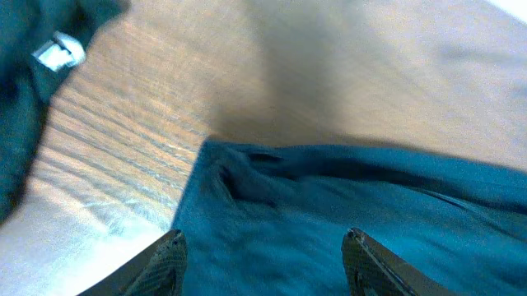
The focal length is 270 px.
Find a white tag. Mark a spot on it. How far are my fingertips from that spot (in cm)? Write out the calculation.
Where the fingertips would meet: pixel (263, 243), depth ≈ 9.5 cm
White tag: pixel (60, 53), depth ≈ 17.5 cm
Ahead = object depth − fingertip depth = 17.5 − 9.5 = 8.0 cm
Right of the fingertips ≈ -13.5 cm
Down from the fingertips ≈ -9.7 cm
Distance = √(ahead² + right² + down²) = √(8.0² + (-13.5)² + (-9.7)²) = 18.4 cm
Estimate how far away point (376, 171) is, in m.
0.214
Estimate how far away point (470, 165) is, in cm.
23.9
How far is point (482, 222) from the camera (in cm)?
22.7
